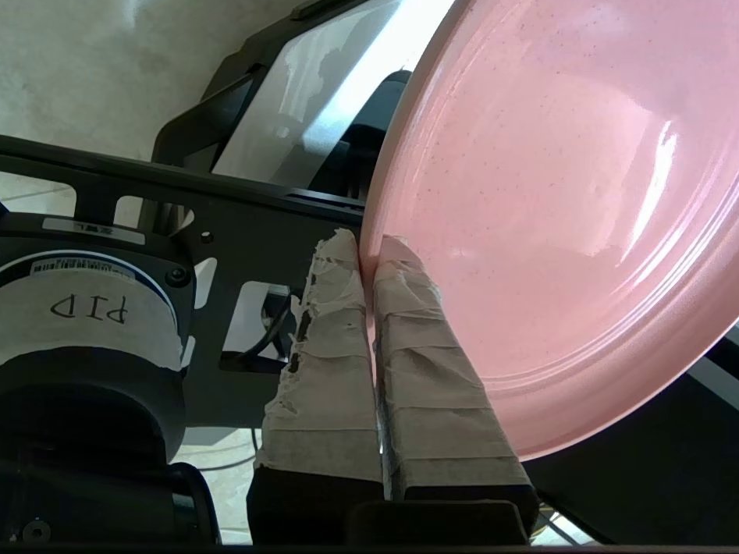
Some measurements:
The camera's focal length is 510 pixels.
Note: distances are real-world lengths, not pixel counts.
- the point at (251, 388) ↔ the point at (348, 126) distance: 25.9 cm
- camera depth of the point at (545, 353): 21.8 cm
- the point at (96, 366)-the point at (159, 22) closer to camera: the point at (96, 366)
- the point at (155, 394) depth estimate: 17.3 cm
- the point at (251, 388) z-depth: 30.4 cm
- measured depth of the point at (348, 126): 45.6 cm
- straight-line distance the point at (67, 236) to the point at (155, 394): 8.4 cm
